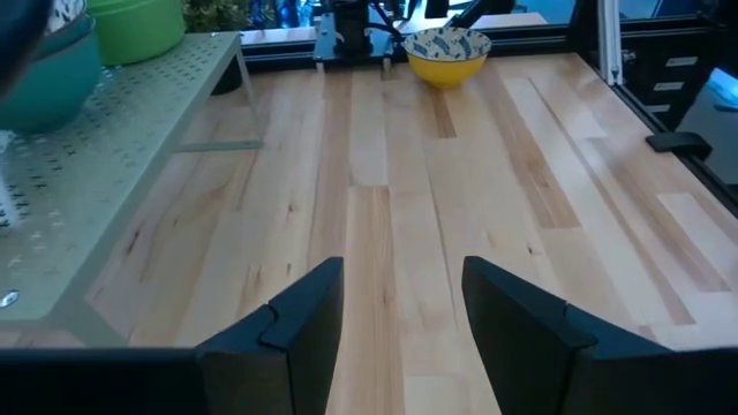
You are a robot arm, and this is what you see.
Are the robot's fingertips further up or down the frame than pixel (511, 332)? Up
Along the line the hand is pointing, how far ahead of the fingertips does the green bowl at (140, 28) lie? Around 9.7 in
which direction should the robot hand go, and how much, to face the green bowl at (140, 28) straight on Left: 8.1 in, up: 3.7 in
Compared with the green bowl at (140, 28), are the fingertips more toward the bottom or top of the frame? Bottom
